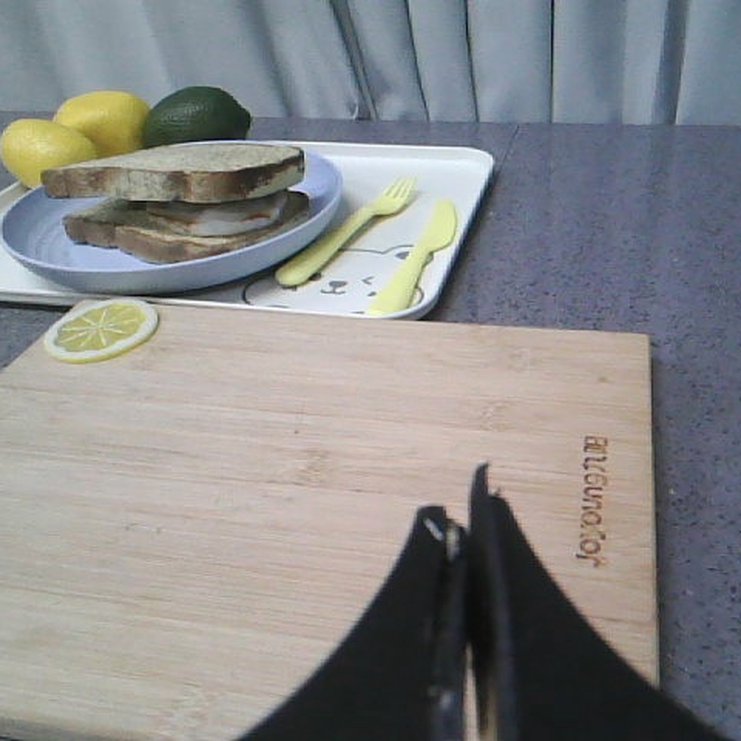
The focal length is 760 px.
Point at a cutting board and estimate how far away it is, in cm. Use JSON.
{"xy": [189, 505], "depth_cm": 31.1}
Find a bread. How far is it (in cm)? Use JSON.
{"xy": [206, 170], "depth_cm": 45.1}
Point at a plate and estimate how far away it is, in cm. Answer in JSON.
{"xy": [31, 230], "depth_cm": 51.5}
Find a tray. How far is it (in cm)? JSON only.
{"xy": [453, 173], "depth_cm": 61.0}
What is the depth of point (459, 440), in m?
0.335
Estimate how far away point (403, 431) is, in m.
0.342
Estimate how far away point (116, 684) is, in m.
0.249
